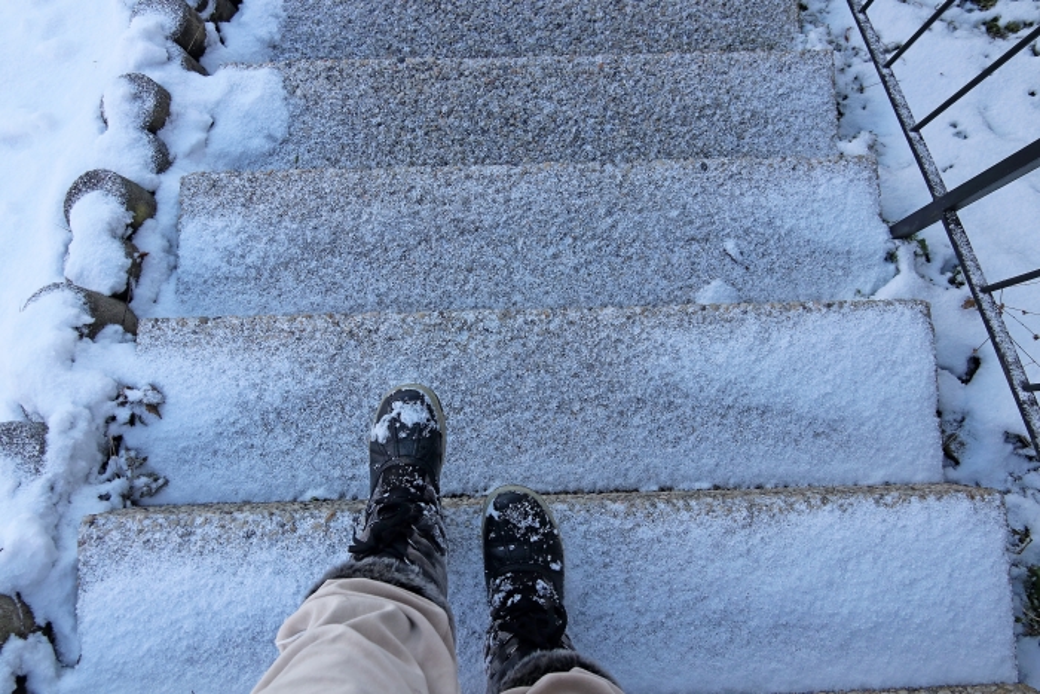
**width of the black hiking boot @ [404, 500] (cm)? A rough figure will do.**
Around 10 cm across.

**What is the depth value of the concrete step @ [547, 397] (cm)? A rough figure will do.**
The concrete step @ [547, 397] sits about 102 cm away.

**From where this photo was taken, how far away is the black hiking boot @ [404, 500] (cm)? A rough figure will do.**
94 cm.

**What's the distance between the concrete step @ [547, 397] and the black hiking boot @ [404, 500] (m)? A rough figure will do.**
It's about 0.25 m.

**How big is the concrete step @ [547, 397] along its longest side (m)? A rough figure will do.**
around 1.16 m

